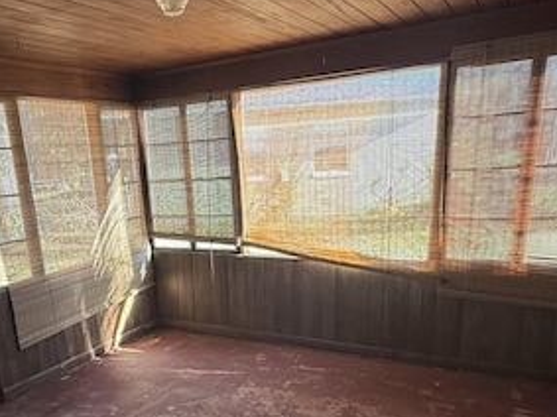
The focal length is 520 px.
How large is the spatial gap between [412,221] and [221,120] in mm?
1669

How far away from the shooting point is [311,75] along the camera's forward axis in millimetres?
3928

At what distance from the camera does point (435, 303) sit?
12.3 feet

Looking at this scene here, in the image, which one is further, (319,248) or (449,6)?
(319,248)

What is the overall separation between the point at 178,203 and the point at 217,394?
1.85 m

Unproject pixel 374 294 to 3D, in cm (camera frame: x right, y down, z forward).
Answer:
(69, 67, 393)

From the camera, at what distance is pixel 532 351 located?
3479 mm

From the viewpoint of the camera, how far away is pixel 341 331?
4.06 m

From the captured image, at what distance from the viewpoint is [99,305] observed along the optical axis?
4093mm

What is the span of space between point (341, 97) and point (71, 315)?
2.55 meters

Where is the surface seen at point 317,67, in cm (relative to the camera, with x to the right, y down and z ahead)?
(23, -92, 392)

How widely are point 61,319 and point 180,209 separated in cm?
142

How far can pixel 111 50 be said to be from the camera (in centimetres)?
356

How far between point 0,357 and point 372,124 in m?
3.02

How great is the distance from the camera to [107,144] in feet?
13.9

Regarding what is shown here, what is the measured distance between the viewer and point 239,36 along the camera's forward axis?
3.51 meters

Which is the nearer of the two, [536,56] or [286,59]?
[536,56]

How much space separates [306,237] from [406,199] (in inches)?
31.5

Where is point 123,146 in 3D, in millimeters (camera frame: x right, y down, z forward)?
(-1339, -486, 4429)

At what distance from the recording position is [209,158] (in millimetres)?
4373
